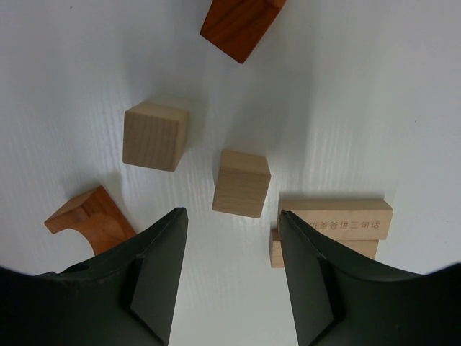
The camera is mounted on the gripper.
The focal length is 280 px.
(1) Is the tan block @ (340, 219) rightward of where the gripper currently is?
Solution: yes
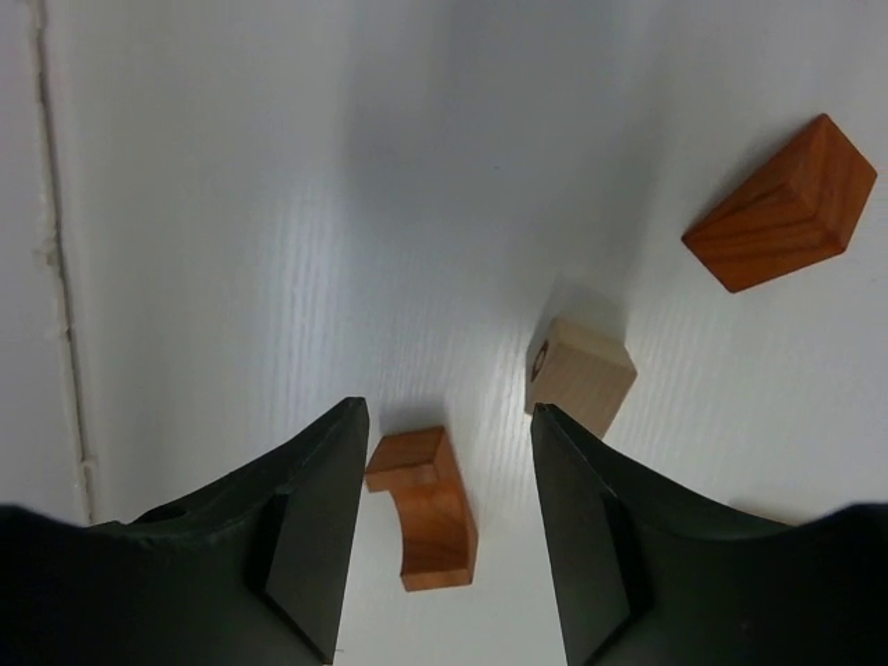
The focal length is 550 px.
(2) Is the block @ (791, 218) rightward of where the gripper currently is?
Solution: yes
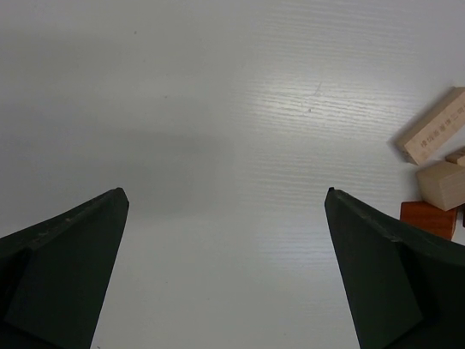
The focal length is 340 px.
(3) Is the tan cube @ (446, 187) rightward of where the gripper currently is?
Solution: yes
